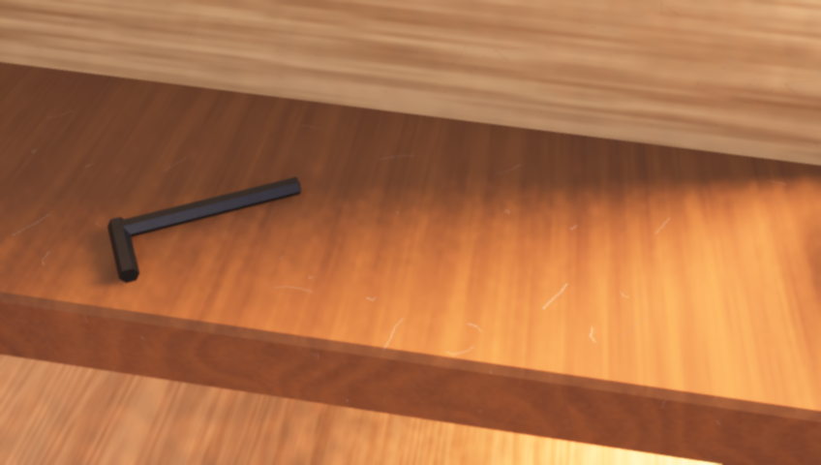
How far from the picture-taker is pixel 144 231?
9.28 inches

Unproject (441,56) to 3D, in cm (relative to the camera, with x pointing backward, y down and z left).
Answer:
(-26.5, -5.8, -1.0)

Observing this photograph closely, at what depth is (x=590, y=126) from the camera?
0.274m

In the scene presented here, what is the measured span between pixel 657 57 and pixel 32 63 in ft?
0.727

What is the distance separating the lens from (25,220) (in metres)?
0.241

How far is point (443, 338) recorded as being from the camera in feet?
0.700

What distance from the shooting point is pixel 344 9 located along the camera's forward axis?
0.849ft

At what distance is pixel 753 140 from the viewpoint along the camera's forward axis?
266mm

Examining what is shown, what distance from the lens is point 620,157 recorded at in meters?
0.269

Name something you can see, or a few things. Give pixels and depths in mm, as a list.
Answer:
- hex key [187,215]: 239 mm

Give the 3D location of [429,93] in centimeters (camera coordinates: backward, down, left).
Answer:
(-27.6, -4.8, -0.6)

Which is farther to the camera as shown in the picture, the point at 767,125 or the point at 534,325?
the point at 767,125

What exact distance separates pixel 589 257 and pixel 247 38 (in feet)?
0.443

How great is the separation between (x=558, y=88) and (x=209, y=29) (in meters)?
0.119

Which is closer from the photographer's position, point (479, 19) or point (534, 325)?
point (534, 325)

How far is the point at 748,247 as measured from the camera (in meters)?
0.240

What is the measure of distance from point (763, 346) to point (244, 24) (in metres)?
0.188

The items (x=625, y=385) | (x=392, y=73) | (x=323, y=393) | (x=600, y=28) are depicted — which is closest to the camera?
(x=625, y=385)
